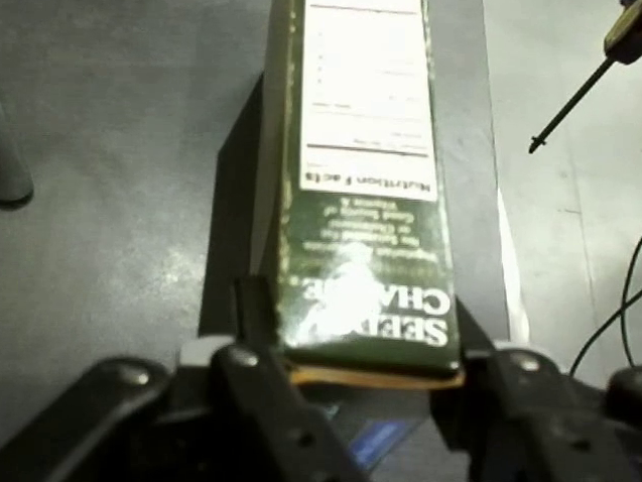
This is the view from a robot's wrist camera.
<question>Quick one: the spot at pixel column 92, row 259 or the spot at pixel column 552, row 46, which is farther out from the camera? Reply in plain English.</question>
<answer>That would be the spot at pixel column 552, row 46.</answer>
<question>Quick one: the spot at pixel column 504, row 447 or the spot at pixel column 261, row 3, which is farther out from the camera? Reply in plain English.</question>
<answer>That would be the spot at pixel column 261, row 3.</answer>
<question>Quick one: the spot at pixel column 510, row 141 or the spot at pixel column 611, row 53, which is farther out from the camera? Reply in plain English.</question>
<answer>That would be the spot at pixel column 510, row 141.</answer>
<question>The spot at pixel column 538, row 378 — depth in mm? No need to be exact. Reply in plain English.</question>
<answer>The spot at pixel column 538, row 378 sits about 130 millimeters away.</answer>
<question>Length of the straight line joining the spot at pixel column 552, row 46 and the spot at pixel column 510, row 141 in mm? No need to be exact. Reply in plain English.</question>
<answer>Just about 313 millimeters.</answer>
